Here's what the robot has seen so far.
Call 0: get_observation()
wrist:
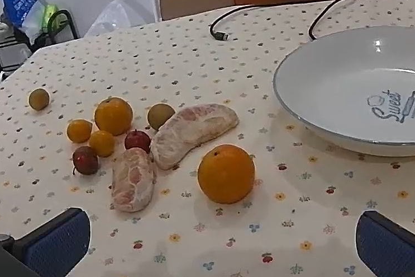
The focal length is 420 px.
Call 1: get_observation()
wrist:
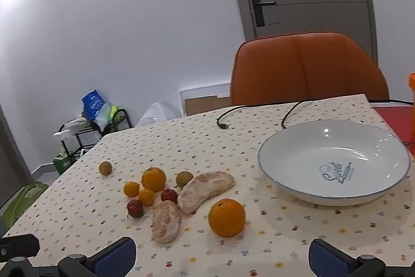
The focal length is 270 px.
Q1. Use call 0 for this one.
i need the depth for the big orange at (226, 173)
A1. 0.290 m, roughly.

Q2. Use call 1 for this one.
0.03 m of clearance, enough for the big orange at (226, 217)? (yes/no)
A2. No

